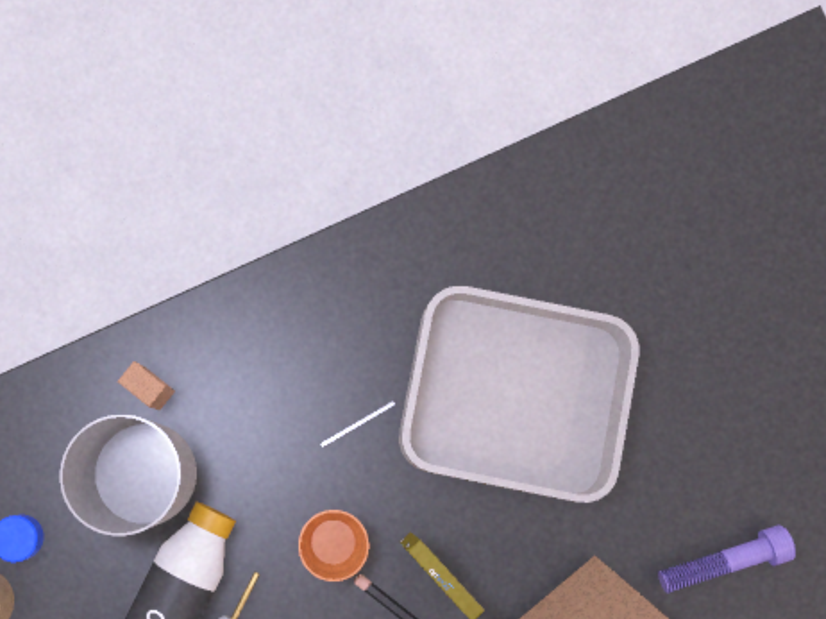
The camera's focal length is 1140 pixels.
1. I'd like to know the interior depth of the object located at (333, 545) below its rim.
0.034 m
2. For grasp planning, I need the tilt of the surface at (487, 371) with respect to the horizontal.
0 degrees
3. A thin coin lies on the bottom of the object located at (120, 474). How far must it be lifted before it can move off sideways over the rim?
0.097 m
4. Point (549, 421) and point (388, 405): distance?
0.114 m
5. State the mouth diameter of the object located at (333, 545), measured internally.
0.044 m
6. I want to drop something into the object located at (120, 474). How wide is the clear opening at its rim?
0.071 m
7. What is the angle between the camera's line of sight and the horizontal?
81 degrees
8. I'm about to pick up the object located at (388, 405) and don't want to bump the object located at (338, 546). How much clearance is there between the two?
0.047 m
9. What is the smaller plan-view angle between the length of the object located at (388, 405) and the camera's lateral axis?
31 degrees
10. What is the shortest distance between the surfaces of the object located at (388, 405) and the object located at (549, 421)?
0.006 m
